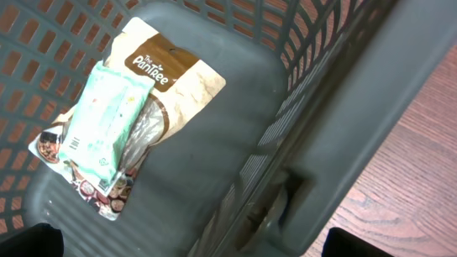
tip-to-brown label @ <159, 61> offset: 35 millimeters left; 17 millimeters up; 261 millimeters forward
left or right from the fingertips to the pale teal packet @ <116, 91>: left
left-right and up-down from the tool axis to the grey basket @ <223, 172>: 40 millimeters right; 98 millimeters down
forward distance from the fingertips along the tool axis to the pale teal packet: 223 millimeters
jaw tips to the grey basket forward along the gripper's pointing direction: 201 millimeters
